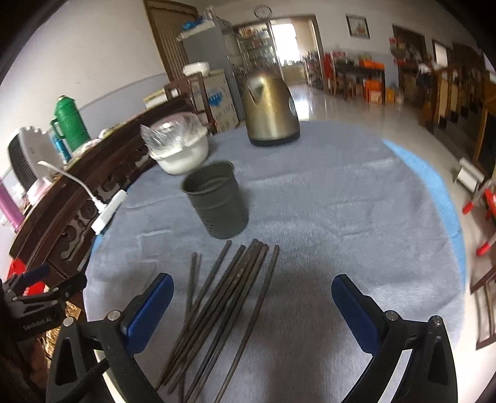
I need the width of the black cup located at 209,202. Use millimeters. About 72 millimeters.
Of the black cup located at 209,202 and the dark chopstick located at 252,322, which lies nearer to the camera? The dark chopstick.
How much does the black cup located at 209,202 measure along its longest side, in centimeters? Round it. About 12 centimeters.
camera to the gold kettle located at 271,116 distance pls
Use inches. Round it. About 17 inches.
